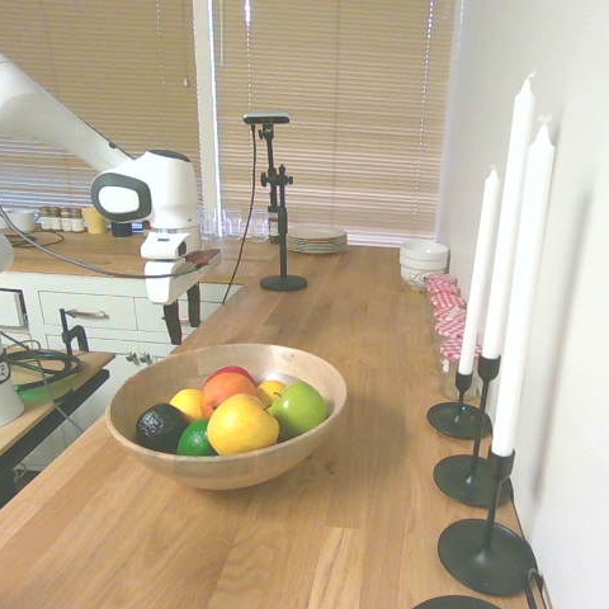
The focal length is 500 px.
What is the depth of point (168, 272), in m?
0.853
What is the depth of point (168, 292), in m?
0.861
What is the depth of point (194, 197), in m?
0.894
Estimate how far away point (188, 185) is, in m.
0.875
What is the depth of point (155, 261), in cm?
86.0
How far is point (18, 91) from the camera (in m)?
0.809
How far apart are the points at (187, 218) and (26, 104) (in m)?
0.306
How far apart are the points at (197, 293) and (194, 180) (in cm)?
23.7
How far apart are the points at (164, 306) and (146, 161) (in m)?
0.254
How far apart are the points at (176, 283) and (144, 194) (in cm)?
16.2
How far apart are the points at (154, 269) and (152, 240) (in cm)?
5.8
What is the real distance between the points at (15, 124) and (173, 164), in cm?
26.1
